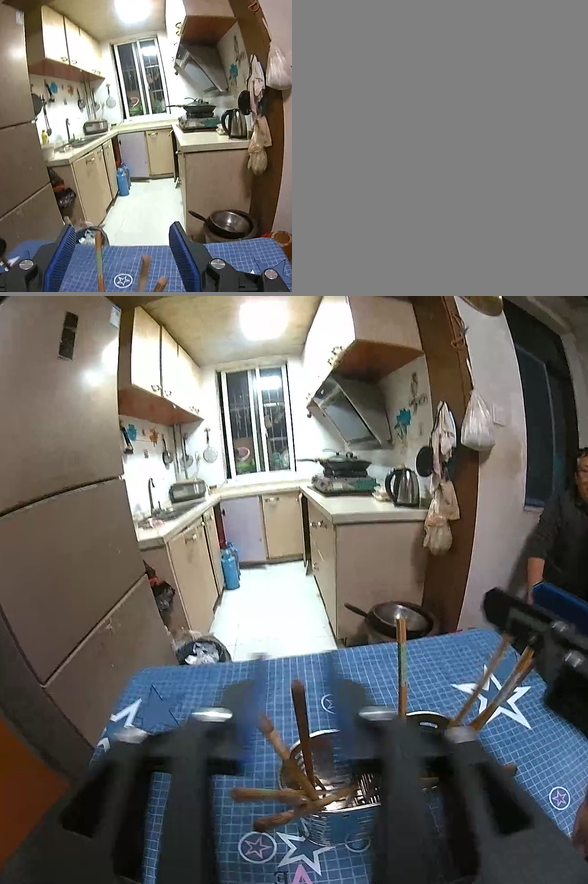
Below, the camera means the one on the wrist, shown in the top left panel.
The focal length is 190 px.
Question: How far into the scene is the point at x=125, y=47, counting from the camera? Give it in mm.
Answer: Close to 3020 mm.

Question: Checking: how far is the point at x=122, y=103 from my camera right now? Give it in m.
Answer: Its depth is about 3.231 m.

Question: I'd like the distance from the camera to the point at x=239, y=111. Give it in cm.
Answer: 128.0 cm or so.

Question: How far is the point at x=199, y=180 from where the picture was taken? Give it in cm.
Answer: I'd estimate 127.5 cm.

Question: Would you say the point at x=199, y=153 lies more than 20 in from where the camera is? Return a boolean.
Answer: True

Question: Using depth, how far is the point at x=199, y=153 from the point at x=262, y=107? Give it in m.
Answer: roughly 0.510 m

